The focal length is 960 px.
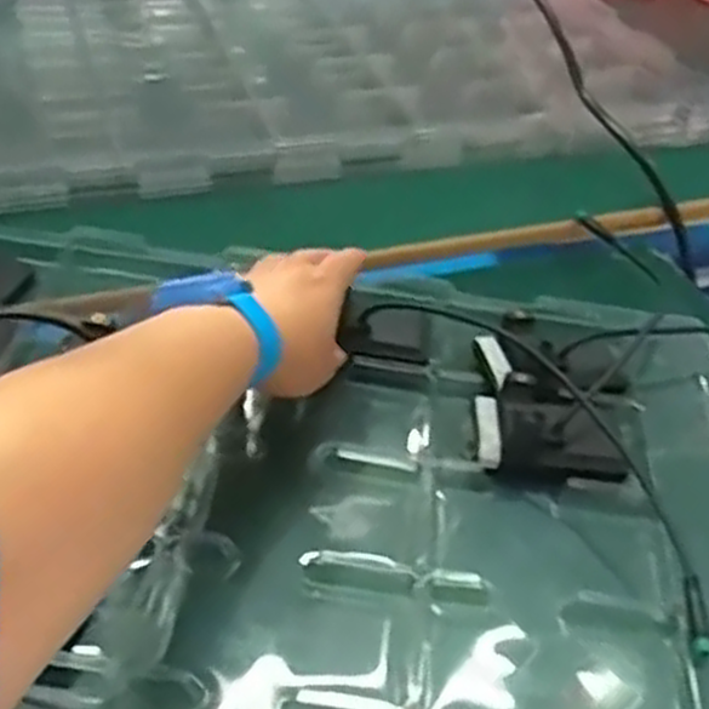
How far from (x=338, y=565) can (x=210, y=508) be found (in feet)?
0.257

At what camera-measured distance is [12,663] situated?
0.277 m

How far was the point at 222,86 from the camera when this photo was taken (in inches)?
30.82

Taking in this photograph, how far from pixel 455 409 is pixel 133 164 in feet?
0.941

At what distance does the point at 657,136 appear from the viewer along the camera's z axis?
75.5 centimetres

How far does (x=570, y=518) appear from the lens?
50.0 centimetres

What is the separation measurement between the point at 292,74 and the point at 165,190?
0.666 feet

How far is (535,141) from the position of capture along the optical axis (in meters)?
0.748

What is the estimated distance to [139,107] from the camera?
0.721 metres

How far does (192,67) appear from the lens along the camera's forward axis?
81.7cm

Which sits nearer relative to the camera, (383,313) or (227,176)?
(383,313)

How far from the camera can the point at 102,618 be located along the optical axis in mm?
433

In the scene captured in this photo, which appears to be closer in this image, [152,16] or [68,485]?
[68,485]

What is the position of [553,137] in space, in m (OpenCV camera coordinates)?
(0.156, -0.170, 0.755)

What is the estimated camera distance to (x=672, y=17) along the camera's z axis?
3.478 ft

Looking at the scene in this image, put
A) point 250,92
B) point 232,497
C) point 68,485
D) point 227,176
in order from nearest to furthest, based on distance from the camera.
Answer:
point 68,485 < point 232,497 < point 227,176 < point 250,92

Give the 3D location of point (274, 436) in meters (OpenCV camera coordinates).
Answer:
(-0.044, 0.045, 0.532)

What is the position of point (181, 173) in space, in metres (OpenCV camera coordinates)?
(-0.121, -0.126, 0.666)

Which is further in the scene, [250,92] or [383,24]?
[383,24]

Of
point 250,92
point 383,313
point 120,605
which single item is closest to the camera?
point 120,605

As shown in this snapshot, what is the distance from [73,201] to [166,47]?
256mm

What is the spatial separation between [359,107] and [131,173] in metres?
0.207

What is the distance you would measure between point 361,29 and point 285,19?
8.4cm
